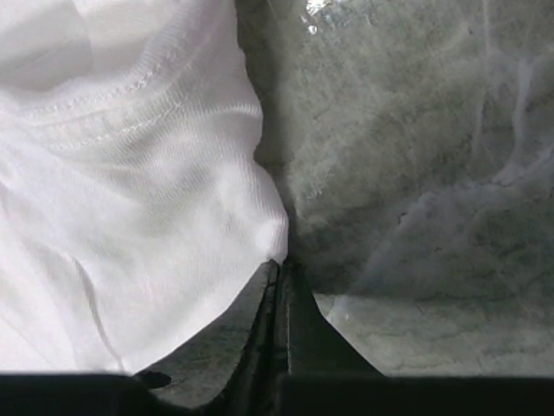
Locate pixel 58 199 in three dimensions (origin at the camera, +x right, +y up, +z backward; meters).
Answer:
(-0.060, 0.002, -0.158)

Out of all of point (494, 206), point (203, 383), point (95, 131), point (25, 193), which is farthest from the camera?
point (25, 193)

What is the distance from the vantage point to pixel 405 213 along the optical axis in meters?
0.121

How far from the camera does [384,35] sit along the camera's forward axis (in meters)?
0.101

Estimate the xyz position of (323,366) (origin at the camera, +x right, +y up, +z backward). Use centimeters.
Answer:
(0.7, -2.3, -8.1)

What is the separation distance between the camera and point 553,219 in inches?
4.09

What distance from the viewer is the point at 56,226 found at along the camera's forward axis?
16.7 centimetres

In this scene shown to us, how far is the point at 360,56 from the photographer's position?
0.106 meters

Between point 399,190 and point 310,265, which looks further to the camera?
point 310,265

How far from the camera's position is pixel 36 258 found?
0.599ft

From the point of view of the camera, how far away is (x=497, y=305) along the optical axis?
121 millimetres

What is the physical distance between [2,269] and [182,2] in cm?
13.3

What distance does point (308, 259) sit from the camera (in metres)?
0.144

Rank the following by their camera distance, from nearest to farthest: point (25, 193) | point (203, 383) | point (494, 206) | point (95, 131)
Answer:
point (203, 383)
point (494, 206)
point (95, 131)
point (25, 193)

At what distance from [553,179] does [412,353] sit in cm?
6.3

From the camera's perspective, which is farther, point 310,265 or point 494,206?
point 310,265

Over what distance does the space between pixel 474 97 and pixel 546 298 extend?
0.151ft

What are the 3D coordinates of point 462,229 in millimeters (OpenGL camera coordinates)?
(38, -4, -115)

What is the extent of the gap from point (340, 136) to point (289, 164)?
1.6 centimetres

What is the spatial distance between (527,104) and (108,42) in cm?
8.8

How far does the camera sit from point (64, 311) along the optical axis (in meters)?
0.191

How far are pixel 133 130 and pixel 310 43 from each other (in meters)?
0.043

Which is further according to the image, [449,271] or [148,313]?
[148,313]
